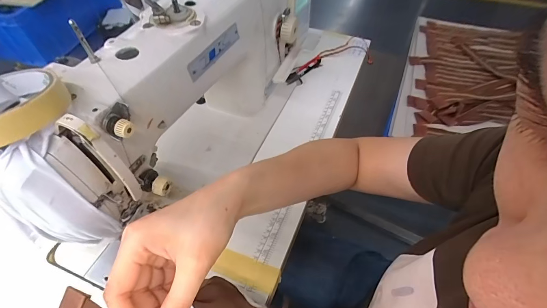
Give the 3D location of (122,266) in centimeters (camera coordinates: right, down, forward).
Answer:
(-10.0, 7.4, 19.7)

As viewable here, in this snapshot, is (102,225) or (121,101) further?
(102,225)

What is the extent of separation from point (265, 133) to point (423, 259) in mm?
316

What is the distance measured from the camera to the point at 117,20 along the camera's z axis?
127.6 cm

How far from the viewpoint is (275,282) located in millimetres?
364

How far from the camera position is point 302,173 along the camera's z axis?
0.31 m

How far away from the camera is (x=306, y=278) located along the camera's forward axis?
1.817 feet

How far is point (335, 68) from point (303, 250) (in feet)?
1.28

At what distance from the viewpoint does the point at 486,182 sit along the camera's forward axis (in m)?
0.24

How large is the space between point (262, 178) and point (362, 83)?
705mm

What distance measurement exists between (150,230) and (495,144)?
0.28 m

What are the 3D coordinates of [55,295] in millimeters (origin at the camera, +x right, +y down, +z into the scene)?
(-277, 180, 380)

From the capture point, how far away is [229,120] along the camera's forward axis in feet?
1.77

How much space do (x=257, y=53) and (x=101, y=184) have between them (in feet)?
0.99

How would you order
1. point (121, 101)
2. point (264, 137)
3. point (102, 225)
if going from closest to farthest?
point (121, 101) → point (102, 225) → point (264, 137)

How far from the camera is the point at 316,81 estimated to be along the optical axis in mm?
605

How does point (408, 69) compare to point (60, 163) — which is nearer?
point (60, 163)

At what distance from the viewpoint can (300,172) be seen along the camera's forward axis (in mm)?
304

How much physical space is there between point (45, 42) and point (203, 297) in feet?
4.33

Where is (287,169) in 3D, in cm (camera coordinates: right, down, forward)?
(1.4, 1.5, 28.8)

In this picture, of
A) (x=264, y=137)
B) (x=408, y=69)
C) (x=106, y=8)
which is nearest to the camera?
(x=264, y=137)

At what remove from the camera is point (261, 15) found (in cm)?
43.1

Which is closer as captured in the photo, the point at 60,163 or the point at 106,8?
the point at 60,163
